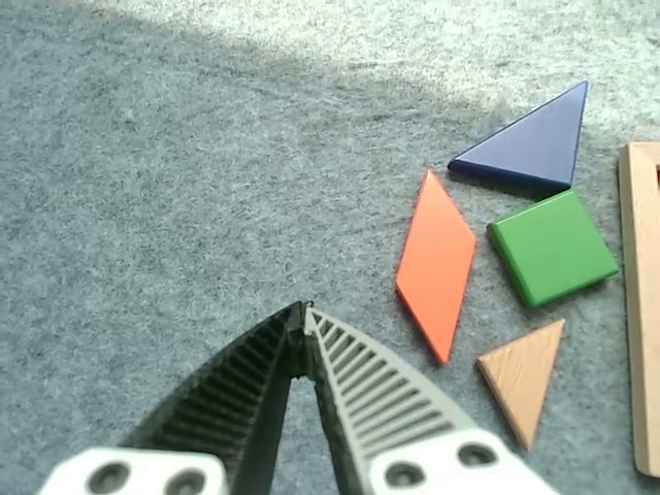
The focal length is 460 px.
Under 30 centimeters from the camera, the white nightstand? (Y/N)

No white nightstand in this image.

